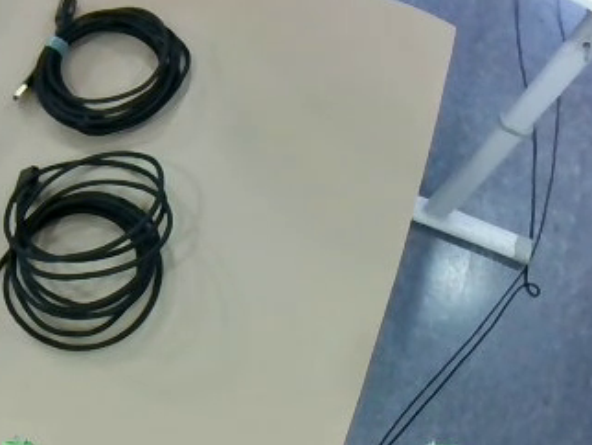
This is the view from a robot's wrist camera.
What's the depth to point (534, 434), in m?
1.409
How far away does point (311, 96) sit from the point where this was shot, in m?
0.558
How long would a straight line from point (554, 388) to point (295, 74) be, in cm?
119.4
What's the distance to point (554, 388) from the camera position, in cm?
145.5
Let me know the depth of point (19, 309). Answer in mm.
456
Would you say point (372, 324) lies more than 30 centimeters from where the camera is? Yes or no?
yes
